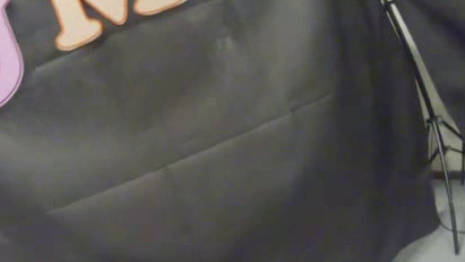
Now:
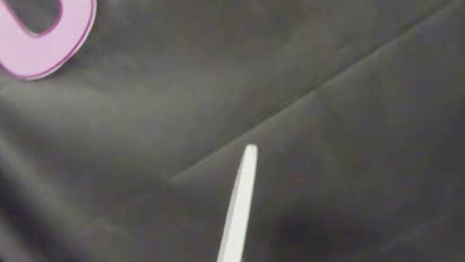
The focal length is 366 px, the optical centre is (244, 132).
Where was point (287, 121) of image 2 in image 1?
[140, 187]
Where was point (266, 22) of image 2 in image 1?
[133, 112]
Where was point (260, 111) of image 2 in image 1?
[123, 176]
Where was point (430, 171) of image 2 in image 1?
[236, 237]
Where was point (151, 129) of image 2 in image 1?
[42, 173]
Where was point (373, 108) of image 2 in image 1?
[196, 184]
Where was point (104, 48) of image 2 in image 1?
[22, 107]
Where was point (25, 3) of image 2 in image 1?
out of view
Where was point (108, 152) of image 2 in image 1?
[11, 183]
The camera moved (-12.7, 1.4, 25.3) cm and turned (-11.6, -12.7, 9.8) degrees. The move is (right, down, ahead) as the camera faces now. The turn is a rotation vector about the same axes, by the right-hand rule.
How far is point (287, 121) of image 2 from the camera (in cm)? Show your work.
Same point in image 1: (140, 187)
Lens distortion: too large to triangulate
Depth by eye ≈ 57.5 cm
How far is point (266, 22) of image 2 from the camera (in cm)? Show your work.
Same point in image 1: (133, 112)
Lens distortion: too large to triangulate
Depth by eye ≈ 55.3 cm
